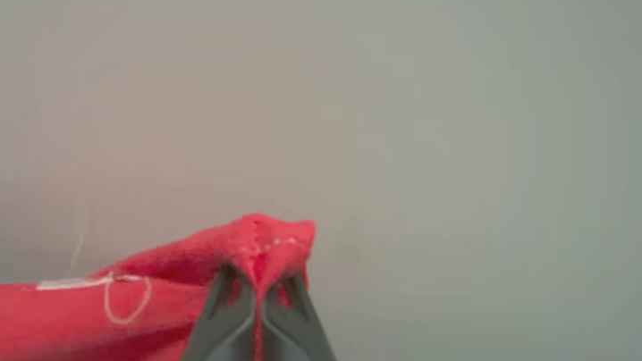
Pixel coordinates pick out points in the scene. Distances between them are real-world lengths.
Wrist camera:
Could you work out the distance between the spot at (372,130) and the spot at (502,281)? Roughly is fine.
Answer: around 156 mm
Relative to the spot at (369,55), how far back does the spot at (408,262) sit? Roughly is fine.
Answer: around 75 mm
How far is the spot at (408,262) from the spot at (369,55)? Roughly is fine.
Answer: around 153 mm
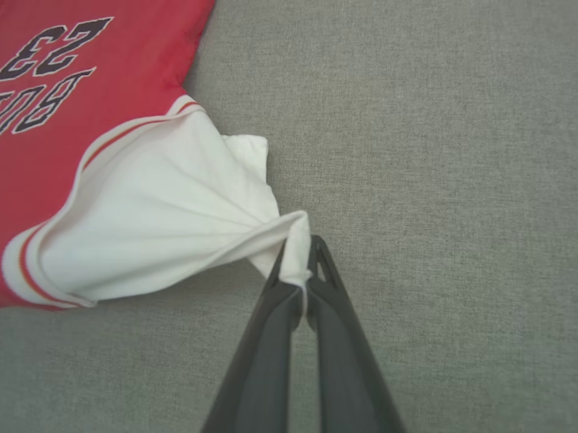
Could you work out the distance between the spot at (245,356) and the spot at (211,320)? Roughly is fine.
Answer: around 117 mm
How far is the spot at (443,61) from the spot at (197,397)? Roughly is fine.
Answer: around 252 mm
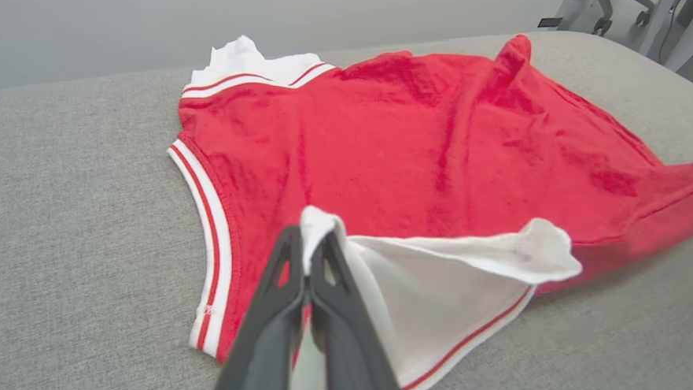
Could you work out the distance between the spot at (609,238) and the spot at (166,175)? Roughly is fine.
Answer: around 310 mm
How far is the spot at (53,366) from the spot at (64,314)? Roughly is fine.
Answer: around 28 mm
